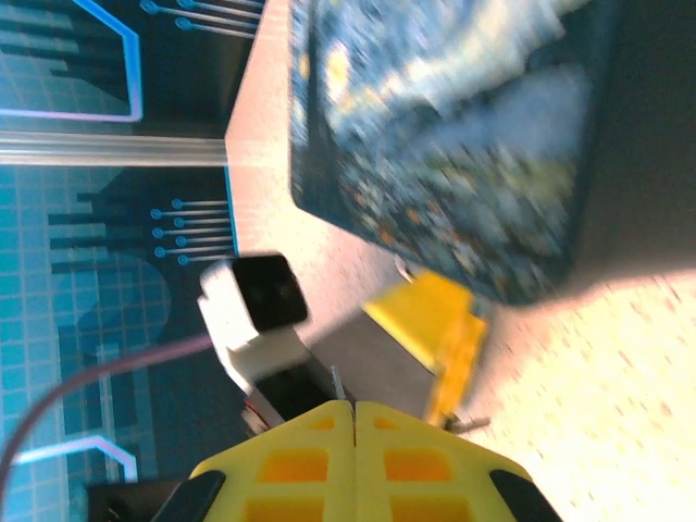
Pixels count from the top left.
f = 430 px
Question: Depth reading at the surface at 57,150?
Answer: roughly 72.3 centimeters

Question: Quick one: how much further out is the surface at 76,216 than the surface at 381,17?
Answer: roughly 60.1 centimeters

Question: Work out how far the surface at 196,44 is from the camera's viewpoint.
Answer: roughly 56.6 centimeters

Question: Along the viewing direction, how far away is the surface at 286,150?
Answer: roughly 47.1 centimeters

